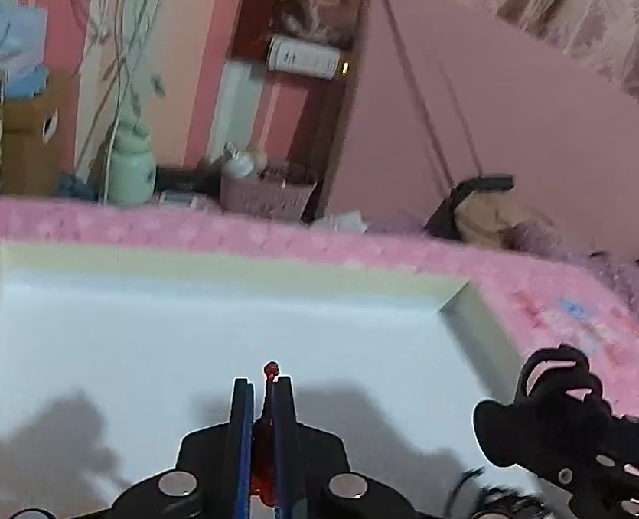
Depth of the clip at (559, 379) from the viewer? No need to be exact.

About 16 centimeters from the camera.

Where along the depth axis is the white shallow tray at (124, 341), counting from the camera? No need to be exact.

About 24 centimeters from the camera.

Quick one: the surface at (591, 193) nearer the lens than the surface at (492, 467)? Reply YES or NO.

NO

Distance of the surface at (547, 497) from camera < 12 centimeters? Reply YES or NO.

NO

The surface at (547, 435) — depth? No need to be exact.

The depth is 14 centimeters.

